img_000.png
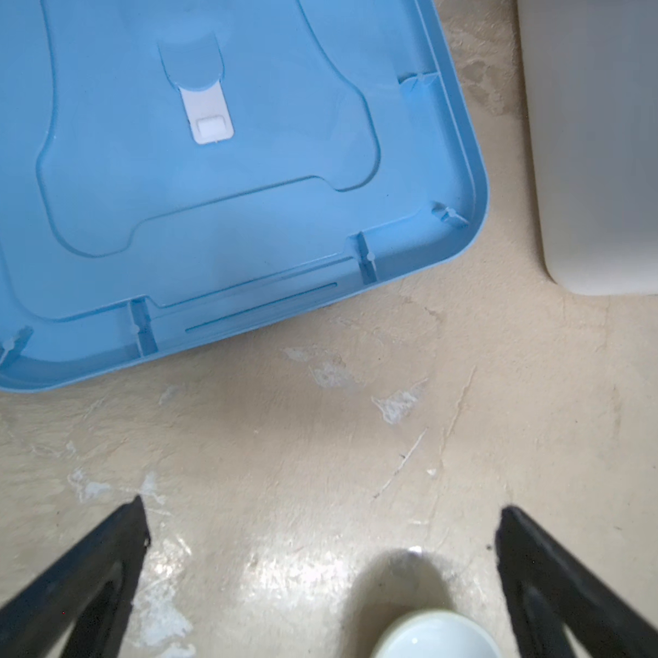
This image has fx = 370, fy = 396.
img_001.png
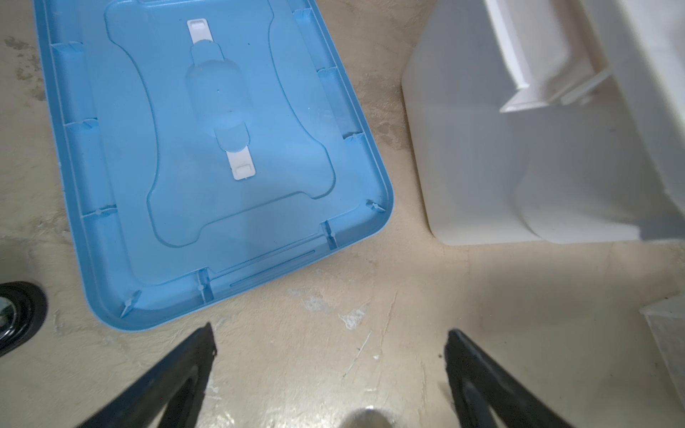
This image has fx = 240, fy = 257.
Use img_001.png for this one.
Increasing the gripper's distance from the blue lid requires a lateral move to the right.
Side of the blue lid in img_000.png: left.
